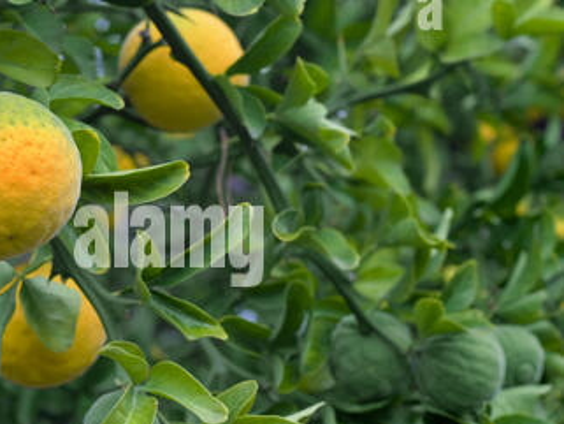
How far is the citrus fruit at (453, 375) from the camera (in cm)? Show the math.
Edge pixels: (412, 369), (506, 369)
Actual size: about 3.2 cm
Size in the image = 506 - 412 = 94 px
Focal length: about 1650 px
Depth = focal length * actual size / size in the image = 1650 * 3.2 / 94 = 56.2 cm
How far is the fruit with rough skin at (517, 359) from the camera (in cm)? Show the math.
Edge pixels: (519, 326), (519, 385)
Actual size: about 2.2 cm
Size in the image = 385 - 326 = 59 px
Depth = focal length * actual size / size in the image = 1650 * 2.2 / 59 = 61.5 cm
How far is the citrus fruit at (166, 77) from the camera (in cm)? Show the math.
Edge pixels: (119, 53), (243, 53)
Actual size: about 4.3 cm
Size in the image = 243 - 119 = 124 px
Depth = focal length * actual size / size in the image = 1650 * 4.3 / 124 = 57.2 cm
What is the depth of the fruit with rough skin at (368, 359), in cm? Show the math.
Edge pixels: (352, 315), (352, 403)
Actual size: about 3.1 cm
Size in the image = 403 - 315 = 88 px
Depth = focal length * actual size / size in the image = 1650 * 3.1 / 88 = 58.1 cm
